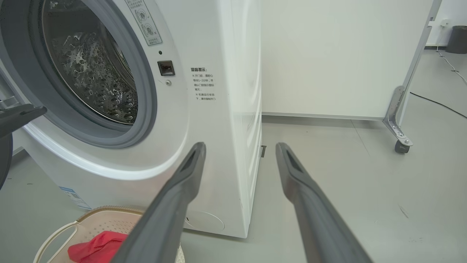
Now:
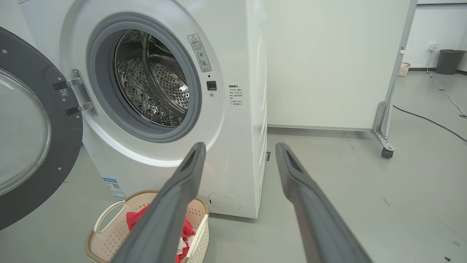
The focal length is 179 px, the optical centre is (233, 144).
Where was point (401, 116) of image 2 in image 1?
[414, 101]
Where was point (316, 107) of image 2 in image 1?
[320, 93]
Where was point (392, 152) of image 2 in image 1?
[408, 147]
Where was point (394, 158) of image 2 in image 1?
[409, 153]
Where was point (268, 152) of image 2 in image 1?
[263, 146]
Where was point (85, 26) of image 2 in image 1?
out of view
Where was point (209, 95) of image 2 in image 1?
[165, 83]
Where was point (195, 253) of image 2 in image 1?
out of view
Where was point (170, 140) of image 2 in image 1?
[124, 146]
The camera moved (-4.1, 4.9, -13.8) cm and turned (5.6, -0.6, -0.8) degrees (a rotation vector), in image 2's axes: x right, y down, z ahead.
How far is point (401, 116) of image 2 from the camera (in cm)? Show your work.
Same point in image 1: (414, 101)
Lens distortion: too large to triangulate
Estimated depth ≈ 116.9 cm
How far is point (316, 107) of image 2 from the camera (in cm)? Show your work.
Same point in image 1: (320, 93)
Lens distortion: small
Without the rotation = (320, 93) rotated by (-5.6, 0.6, 0.8) degrees = (321, 112)
Disparity in x = 321 - 316 = 5 px, too small to triangulate
Estimated depth ≈ 91.3 cm
